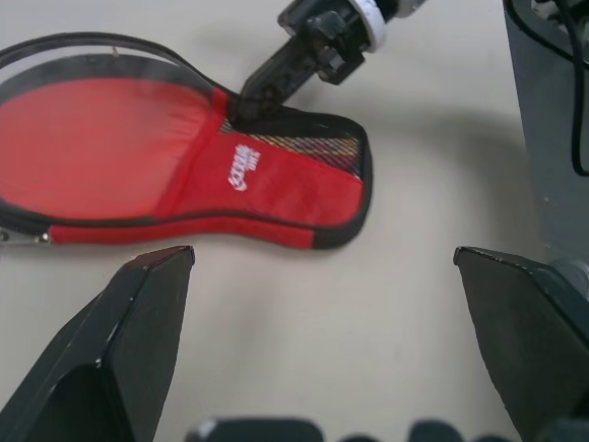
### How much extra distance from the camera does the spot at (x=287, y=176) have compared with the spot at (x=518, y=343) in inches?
7 inches

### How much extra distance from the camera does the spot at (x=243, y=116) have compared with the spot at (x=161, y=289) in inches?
8 inches

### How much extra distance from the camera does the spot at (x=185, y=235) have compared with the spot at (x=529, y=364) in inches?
6 inches

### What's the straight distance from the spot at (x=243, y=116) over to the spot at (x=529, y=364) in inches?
9 inches

